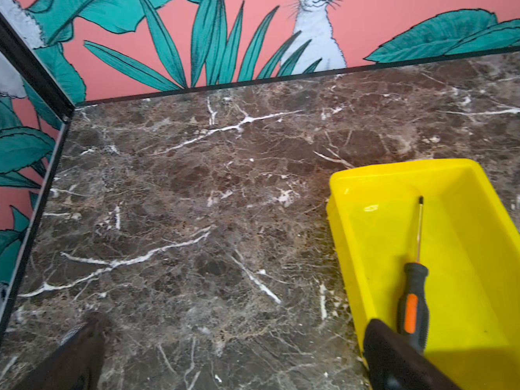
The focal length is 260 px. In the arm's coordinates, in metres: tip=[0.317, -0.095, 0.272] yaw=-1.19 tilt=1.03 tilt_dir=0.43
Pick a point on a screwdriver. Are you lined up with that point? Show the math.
Screwdriver: at (413, 315)
Going straight down, the gripper lands at: (250, 355)
Gap right in the picture ~ 0.180 m
Gap up in the picture ~ 0.030 m
Picture right, in the arm's axes = (cos(yaw), sin(yaw)) = (cos(-1.19), sin(-1.19)) = (0.372, -0.928)
Picture up, in the arm's axes = (-sin(yaw), cos(yaw)) = (0.928, 0.372)
Move = gap right * picture right + gap up * picture up = 0.180 * (0.372, -0.928) + 0.030 * (0.928, 0.372) = (0.095, -0.156) m
Goal = tip + move = (0.317, -0.095) + (0.095, -0.156) = (0.412, -0.251) m
Distance to move = sqrt(0.095**2 + (-0.156)**2) = 0.183 m
Lined up (within 0.02 m)? 0.183 >= 0.02, so no
